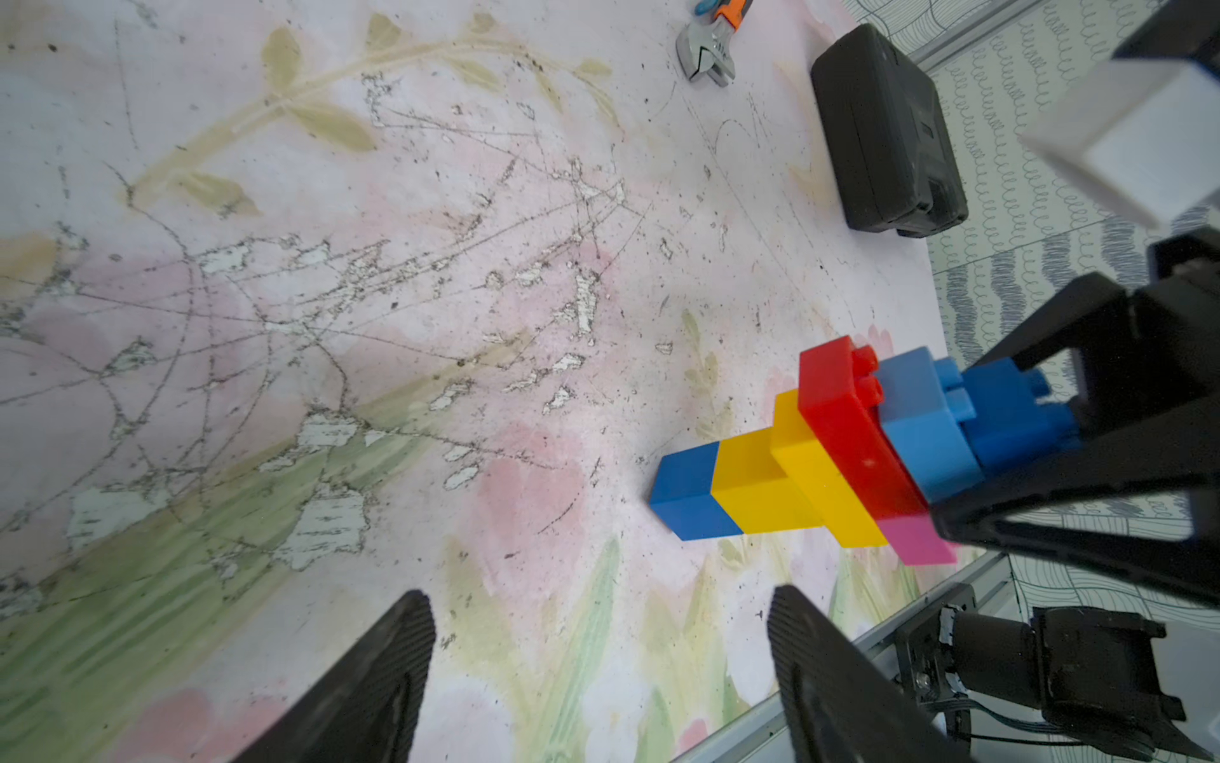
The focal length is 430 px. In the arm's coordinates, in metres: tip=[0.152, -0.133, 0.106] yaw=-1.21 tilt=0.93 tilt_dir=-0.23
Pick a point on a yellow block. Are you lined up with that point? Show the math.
Yellow block: at (824, 456)
Going straight down, the gripper lands at: (455, 561)
Error right in the image ≈ 0.099 m
Error up in the image ≈ 0.035 m
Image right, in the arm's axes = (cos(yaw), sin(yaw)) = (cos(-1.21), sin(-1.21)) = (0.353, -0.936)
Image up, in the arm's axes = (-sin(yaw), cos(yaw)) = (0.936, 0.353)
Move = error right × image right + error up × image up = 0.099 × (0.353, -0.936) + 0.035 × (0.936, 0.353) = (0.068, -0.080) m
Goal = tip + move = (0.152, -0.133) + (0.068, -0.080) = (0.220, -0.213) m
Distance to move = √(0.068² + (-0.080)²) = 0.105 m
Lined up (within 0.02 m)? 0.105 ≥ 0.02, so no
